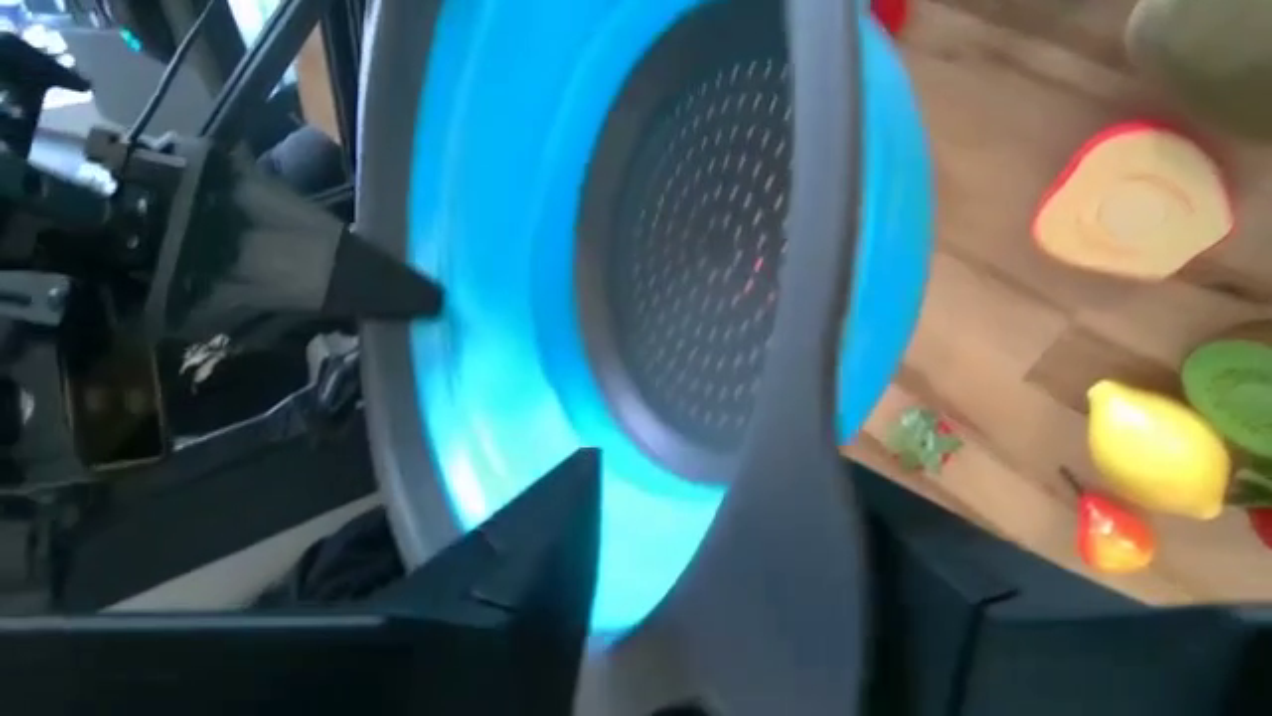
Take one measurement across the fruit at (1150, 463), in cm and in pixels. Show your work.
Real size ~ 4.4 cm
Edges: (1139, 503), (1170, 398)
Apparent size = sqrt((1170 - 1139)**2 + (503 - 398)**2) = 109 px
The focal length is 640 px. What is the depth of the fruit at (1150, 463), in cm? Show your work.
Distance = focal length * real size / apparent size = 640 * 4.4 / 109 = 25.8 cm
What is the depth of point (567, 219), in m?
0.204
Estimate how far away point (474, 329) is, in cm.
21.3
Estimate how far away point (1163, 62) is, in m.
0.192
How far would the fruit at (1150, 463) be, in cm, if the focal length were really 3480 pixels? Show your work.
Distance = focal length * real size / apparent size = 3480 * 4.4 / 109 = 140.5 cm
